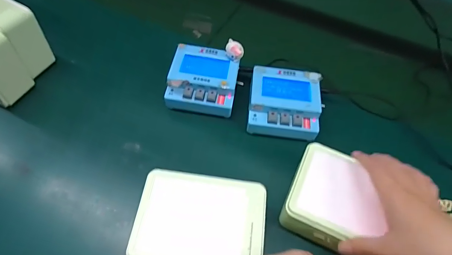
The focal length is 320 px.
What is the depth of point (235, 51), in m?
0.469
